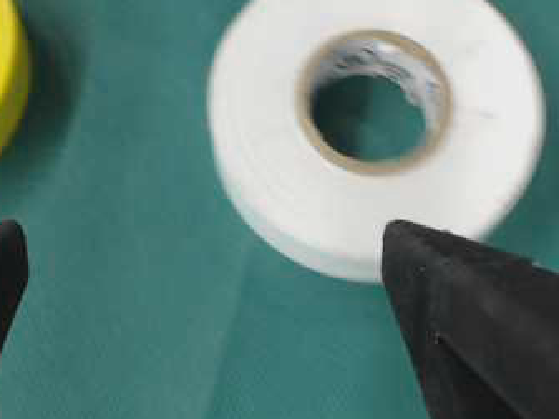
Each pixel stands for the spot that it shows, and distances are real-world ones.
Going straight from pixel column 309, row 10 to pixel column 463, row 341 covers 15 cm.
The direct distance between pixel column 203, row 197 and pixel column 291, row 254 works out to 3 cm.
The segment joining pixel column 375, row 63 and pixel column 251, row 90 has a length of 4 cm.
In camera coordinates, pixel column 309, row 10 has a depth of 25 cm.
From the viewpoint, pixel column 249, row 158 is farther than pixel column 463, row 341 by approximately 12 cm.
In camera coordinates, pixel column 291, row 254 has a depth of 25 cm.
Along the camera's viewing axis, pixel column 203, row 197 is 26 cm out.
